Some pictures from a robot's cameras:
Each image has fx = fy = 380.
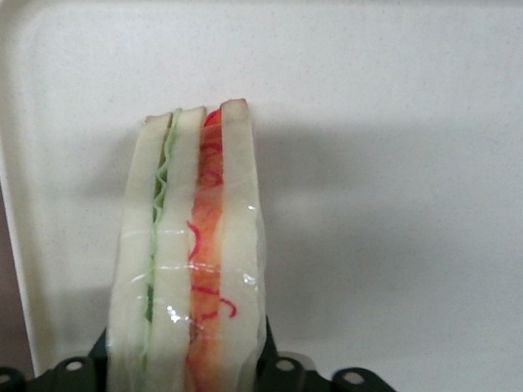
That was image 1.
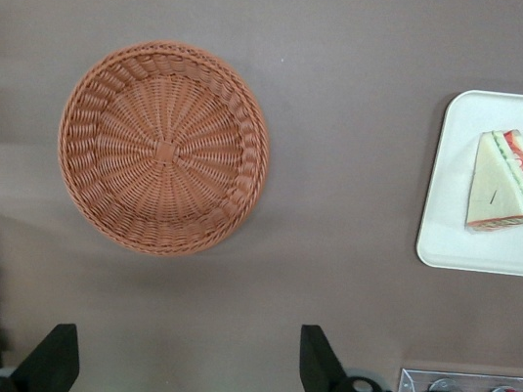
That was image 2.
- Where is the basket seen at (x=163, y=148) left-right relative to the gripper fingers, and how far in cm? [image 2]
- left 6.9cm
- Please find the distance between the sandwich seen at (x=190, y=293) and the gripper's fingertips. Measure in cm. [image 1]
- 5.9cm
